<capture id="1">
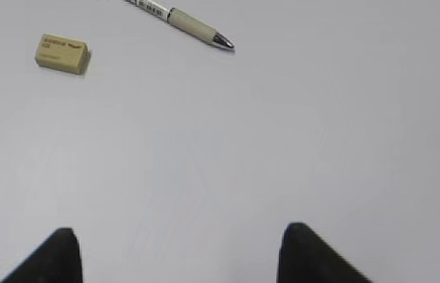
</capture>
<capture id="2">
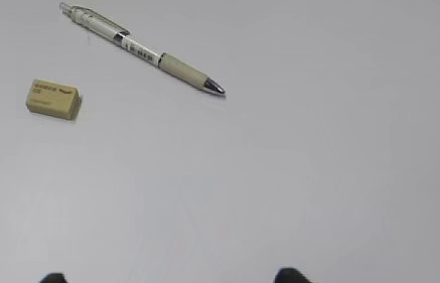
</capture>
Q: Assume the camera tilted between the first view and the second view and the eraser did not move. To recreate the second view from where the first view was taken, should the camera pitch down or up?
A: up
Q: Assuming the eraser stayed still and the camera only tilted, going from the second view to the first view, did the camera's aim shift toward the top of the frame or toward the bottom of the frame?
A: toward the bottom of the frame
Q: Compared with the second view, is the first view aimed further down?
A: yes
